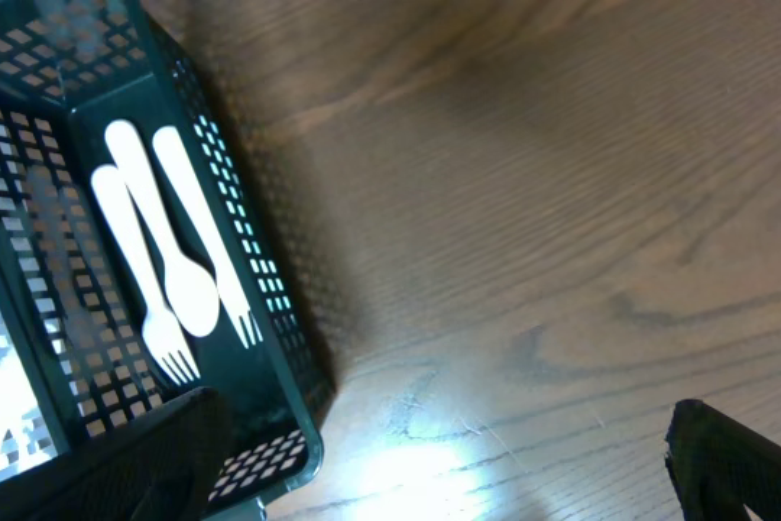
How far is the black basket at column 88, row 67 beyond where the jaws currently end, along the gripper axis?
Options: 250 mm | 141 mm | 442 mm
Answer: 250 mm
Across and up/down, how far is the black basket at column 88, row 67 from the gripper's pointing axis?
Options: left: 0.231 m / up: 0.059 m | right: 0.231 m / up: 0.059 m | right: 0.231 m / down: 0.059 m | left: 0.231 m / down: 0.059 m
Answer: left: 0.231 m / up: 0.059 m
